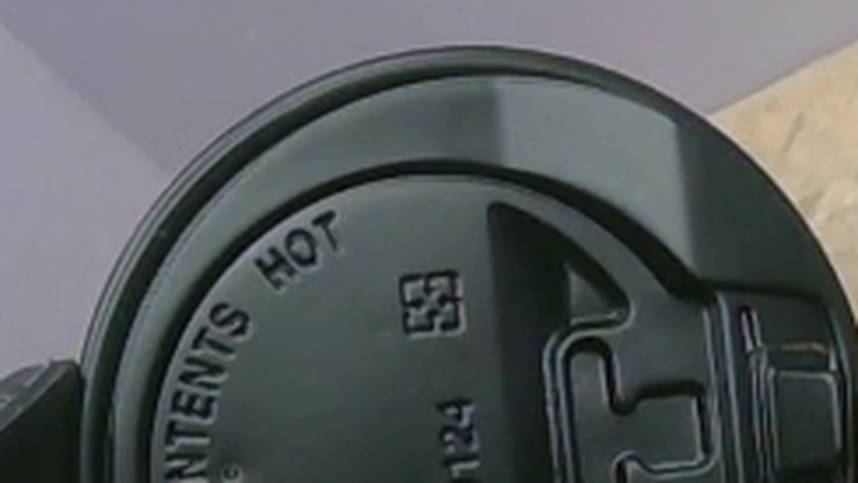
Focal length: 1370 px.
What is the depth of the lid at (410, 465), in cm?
13.5
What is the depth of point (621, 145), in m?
0.14
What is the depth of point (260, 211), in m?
0.14
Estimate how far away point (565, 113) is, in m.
0.14
